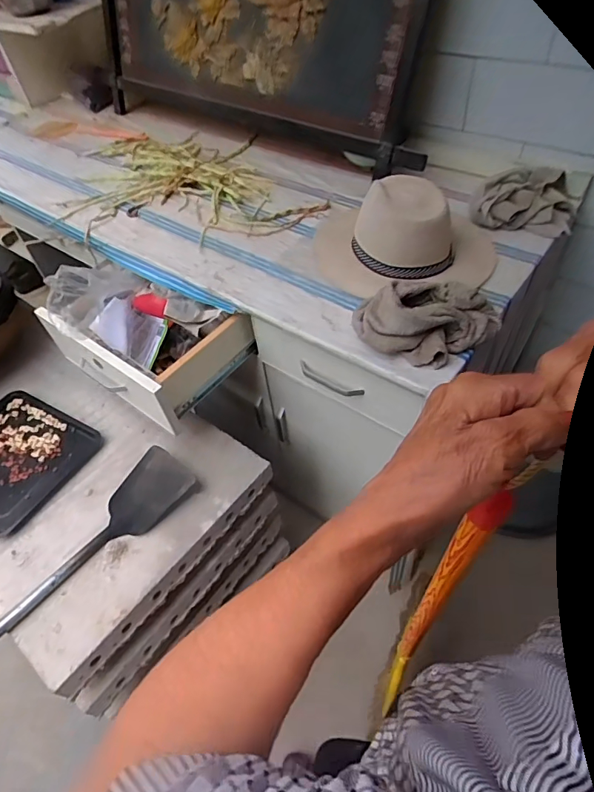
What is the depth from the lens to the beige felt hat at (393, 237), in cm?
86.8
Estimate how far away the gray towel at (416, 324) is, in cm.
71.4
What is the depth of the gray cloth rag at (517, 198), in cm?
94.3
